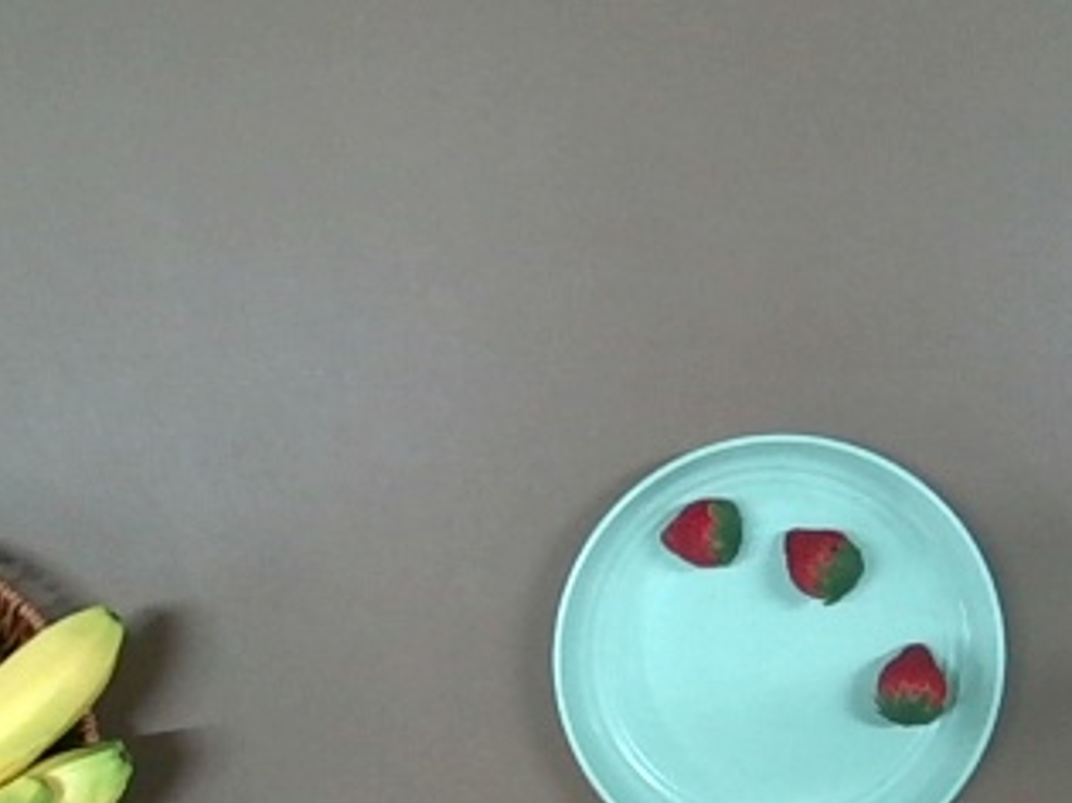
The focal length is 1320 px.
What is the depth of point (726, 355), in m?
0.60
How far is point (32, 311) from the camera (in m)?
0.60
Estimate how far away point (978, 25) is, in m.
0.59
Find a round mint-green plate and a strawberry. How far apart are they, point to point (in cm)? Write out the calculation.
Round mint-green plate: at (723, 723), depth: about 60.2 cm
Strawberry: at (821, 559), depth: about 57.4 cm
Offset in the image plane: about 8.5 cm
Depth offset = 60.2 - 57.4 = 2.8 cm
Distance = sqrt(offset in the image plane^2 + depth offset^2) = sqrt(8.5^2 + 2.8^2) = 8.9 cm
